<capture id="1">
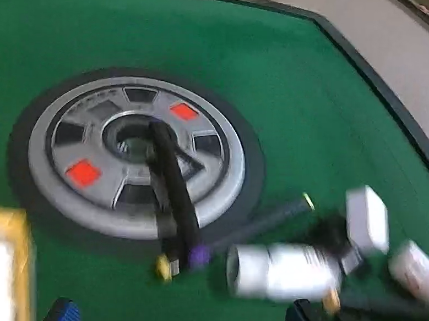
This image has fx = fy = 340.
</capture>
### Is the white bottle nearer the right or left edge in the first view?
right

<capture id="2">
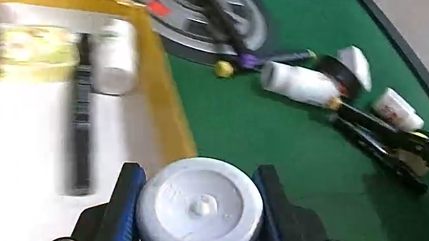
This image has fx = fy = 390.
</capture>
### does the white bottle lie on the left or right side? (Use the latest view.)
left

